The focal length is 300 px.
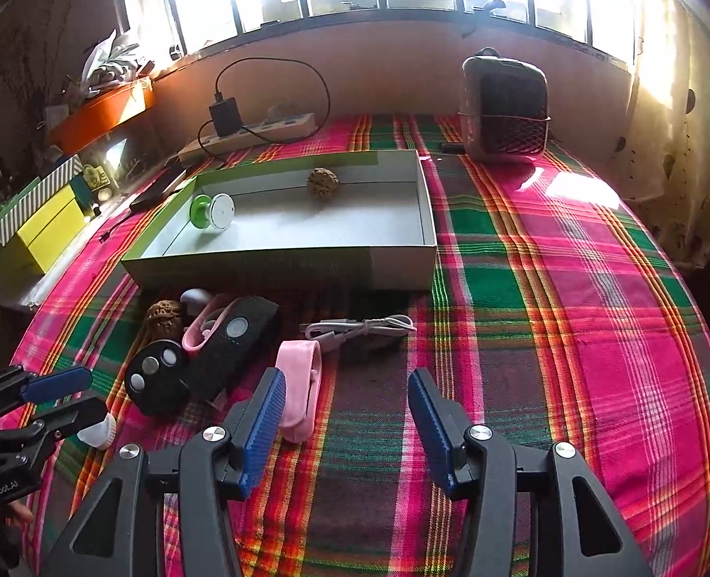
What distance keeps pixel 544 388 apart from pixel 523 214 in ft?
0.553

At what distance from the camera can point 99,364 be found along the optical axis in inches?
6.49

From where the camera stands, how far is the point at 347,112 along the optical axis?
0.507 meters

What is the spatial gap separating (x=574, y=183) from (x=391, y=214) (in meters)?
0.255

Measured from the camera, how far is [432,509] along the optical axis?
9.9 cm

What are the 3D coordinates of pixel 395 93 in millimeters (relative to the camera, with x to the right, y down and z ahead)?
(79, -364, 471)

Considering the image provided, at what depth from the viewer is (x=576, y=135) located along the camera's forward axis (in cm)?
43.7

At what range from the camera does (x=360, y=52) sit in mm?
416

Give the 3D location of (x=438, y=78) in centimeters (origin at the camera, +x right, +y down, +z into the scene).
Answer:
(15.5, -38.5, 43.3)

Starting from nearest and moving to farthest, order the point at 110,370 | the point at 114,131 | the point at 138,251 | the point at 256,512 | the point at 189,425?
the point at 256,512
the point at 189,425
the point at 110,370
the point at 138,251
the point at 114,131

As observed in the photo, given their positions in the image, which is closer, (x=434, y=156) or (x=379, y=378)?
(x=379, y=378)

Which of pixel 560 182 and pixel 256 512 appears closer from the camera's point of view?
pixel 256 512

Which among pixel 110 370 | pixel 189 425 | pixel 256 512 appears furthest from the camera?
pixel 110 370

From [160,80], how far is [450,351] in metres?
0.756

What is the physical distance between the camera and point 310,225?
246mm

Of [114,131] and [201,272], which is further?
[114,131]

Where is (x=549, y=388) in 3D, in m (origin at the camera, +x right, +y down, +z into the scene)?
(0.104, 0.052, 0.128)

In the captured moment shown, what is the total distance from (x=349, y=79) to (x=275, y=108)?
0.149 m

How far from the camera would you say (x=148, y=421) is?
134 mm

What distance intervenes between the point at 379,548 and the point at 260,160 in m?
0.429

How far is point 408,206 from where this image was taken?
250mm

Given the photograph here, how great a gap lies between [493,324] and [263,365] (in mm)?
134

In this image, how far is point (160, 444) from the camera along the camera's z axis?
0.124 m
